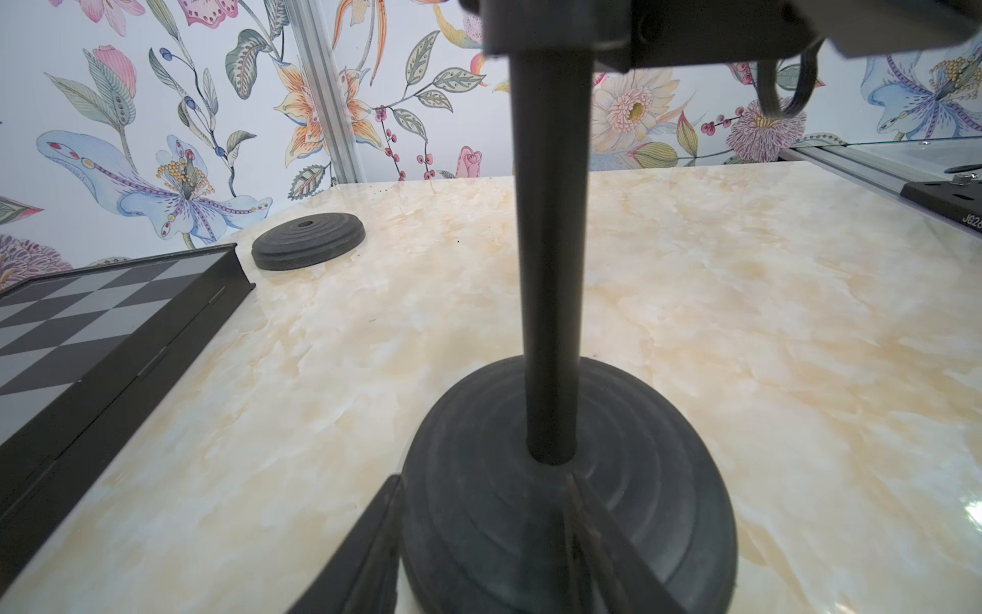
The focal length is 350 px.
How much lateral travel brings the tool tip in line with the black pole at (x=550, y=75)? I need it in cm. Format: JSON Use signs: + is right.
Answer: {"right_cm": 1.1}
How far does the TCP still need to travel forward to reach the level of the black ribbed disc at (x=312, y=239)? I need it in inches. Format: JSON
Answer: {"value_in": 10.3}
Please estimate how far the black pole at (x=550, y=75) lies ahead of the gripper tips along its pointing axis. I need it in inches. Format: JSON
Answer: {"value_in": 0.2}
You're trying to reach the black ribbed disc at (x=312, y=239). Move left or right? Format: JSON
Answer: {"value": "left"}
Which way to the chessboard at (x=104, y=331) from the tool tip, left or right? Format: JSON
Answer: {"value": "left"}
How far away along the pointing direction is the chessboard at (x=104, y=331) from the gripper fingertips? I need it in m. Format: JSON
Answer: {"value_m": 0.099}
